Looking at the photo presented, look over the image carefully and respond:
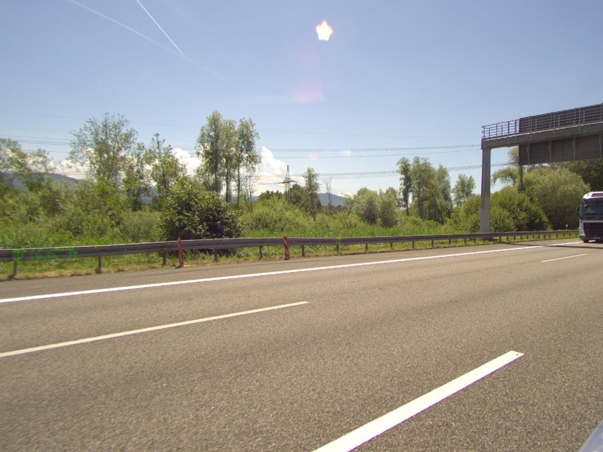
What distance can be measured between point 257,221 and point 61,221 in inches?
557

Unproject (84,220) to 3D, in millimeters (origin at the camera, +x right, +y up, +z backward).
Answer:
(-13504, 355, -24376)

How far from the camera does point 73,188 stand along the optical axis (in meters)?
28.7

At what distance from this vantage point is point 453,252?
1779 cm

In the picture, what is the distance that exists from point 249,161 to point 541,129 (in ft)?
90.6

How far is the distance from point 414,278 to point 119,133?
32953 millimetres

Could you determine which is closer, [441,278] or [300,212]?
[441,278]

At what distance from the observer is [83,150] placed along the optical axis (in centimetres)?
3282

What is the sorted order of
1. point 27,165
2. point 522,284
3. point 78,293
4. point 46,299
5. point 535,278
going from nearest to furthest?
point 46,299 < point 78,293 < point 522,284 < point 535,278 < point 27,165

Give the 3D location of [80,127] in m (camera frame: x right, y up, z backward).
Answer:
(-18.48, 7.96, -32.68)

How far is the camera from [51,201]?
26742mm

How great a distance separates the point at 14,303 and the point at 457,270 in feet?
35.8

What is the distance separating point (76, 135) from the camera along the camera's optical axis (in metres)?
34.0

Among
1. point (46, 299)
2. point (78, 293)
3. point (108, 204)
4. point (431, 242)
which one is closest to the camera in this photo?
point (46, 299)

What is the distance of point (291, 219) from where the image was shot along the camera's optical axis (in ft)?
110

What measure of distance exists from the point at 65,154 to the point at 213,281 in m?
27.3

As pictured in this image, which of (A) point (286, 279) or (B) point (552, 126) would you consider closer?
(A) point (286, 279)

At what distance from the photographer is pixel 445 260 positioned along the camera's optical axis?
1421 cm

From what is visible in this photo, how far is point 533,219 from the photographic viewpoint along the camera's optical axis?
42840 mm

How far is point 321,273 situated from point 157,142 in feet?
88.6

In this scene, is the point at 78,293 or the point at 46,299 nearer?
the point at 46,299

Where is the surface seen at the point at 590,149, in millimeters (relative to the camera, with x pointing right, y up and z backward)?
(19625, 5014, -25277)

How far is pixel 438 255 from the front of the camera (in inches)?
641
